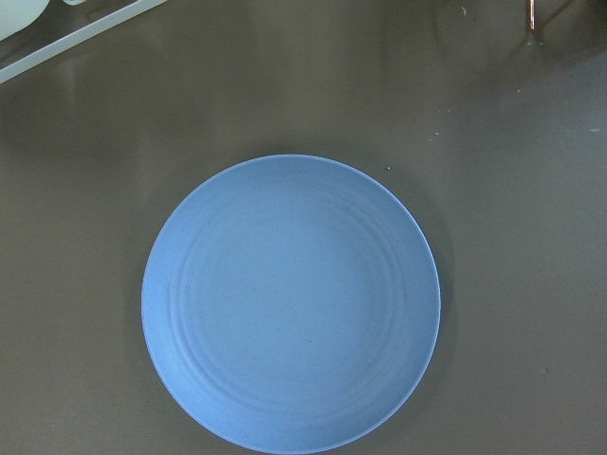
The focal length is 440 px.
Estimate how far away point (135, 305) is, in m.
0.36
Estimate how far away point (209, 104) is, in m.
0.36
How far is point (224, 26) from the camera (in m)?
0.37
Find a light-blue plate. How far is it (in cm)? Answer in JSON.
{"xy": [291, 298], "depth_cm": 35.5}
